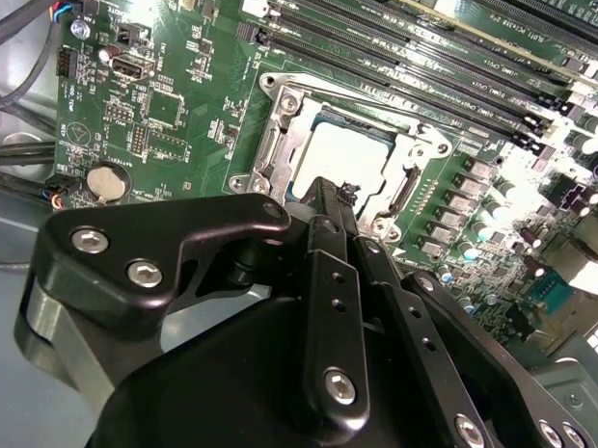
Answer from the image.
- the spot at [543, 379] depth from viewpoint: 0.208m
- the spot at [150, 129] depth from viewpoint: 0.194m
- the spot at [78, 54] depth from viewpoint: 0.176m
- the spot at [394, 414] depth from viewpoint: 0.072m
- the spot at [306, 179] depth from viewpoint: 0.197m
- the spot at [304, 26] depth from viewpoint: 0.166m
